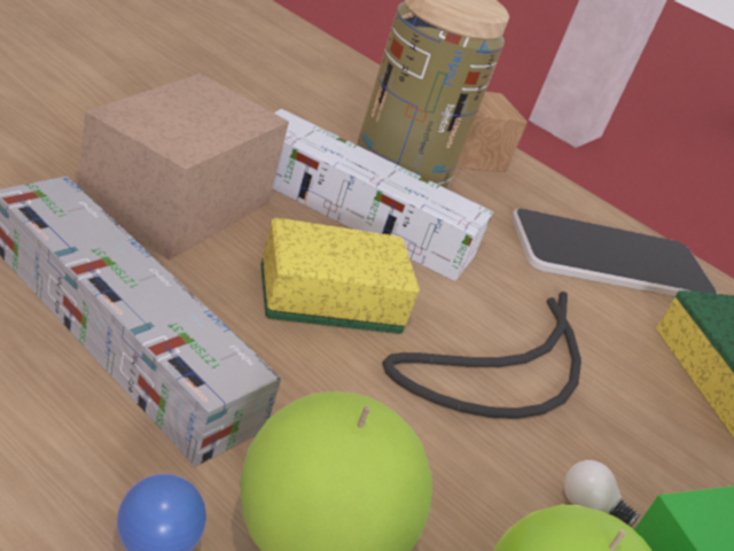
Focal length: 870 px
<question>Give me the direct distance from the surface at 458,317 to the phone at 608,254.
a: 8.7 cm b: 17.5 cm c: 4.4 cm d: 2.2 cm</question>
<answer>b</answer>
<question>The phone at 608,254 — depth?
a: 66.9 cm b: 31.0 cm</question>
<answer>a</answer>
<question>In the actual world, the bulb at 598,490 is how far from the box at 379,198?
a: 2.4 cm b: 5.2 cm c: 11.4 cm d: 24.8 cm</question>
<answer>d</answer>
<question>What distance separates the bulb at 598,490 from the camera?
a: 43.4 cm b: 81.1 cm</question>
<answer>a</answer>
